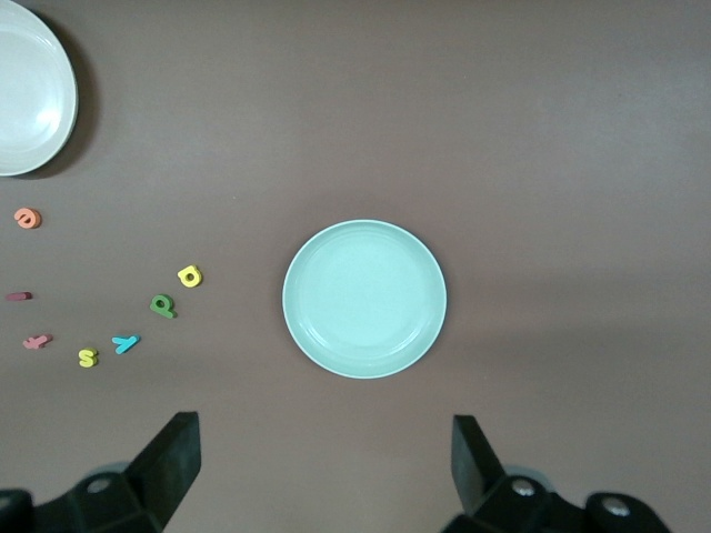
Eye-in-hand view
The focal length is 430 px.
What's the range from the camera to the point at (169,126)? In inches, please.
Somewhere near 20.6 inches.
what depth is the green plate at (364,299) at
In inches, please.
The depth is 21.4 inches.
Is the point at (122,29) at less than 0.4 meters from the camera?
nope
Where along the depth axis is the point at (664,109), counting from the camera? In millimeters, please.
Somewhere near 496 millimeters.
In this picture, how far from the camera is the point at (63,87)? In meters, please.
It's roughly 0.511 meters from the lens.
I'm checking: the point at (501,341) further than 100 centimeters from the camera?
nope
